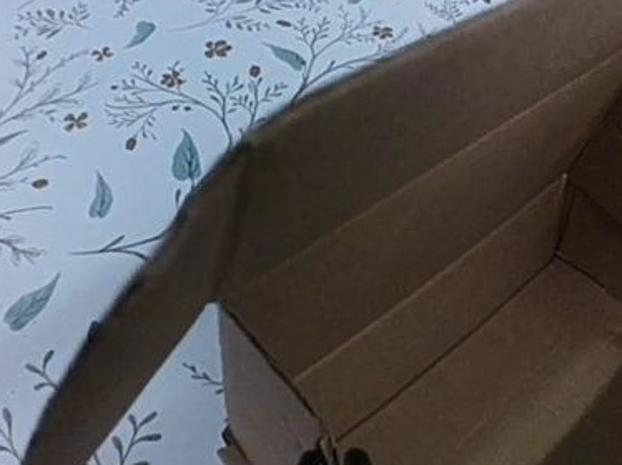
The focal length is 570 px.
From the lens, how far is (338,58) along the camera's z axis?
1.051ft

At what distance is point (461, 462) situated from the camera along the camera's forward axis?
0.20m

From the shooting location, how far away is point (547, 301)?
23.7cm

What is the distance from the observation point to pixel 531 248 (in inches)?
8.74

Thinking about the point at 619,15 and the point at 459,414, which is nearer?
the point at 619,15

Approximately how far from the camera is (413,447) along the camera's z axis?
7.84 inches

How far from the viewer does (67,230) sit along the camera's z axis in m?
0.24

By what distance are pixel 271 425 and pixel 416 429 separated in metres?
0.11

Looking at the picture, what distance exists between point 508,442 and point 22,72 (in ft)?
1.02

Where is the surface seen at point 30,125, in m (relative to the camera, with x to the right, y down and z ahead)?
(-0.148, -0.054, 0.270)

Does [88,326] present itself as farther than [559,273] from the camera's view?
No

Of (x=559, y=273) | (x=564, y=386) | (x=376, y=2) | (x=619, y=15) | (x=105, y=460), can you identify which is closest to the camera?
(x=619, y=15)

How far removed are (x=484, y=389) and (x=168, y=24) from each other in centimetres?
27.1

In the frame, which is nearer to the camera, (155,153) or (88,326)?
(88,326)

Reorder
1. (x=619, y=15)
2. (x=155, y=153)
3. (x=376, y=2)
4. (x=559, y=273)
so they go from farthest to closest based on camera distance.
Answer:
(x=376, y=2) > (x=155, y=153) > (x=559, y=273) > (x=619, y=15)

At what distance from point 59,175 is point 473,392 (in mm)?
211

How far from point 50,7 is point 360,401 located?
0.31m

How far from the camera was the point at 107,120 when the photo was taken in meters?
0.28

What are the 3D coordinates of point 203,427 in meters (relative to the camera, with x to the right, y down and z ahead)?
(-0.040, 0.074, 0.202)

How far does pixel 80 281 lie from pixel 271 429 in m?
0.15

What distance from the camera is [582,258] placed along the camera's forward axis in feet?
0.78

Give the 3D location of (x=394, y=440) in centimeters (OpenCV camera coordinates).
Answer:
(3.0, 7.8, 20.0)

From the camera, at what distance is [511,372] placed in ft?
0.72
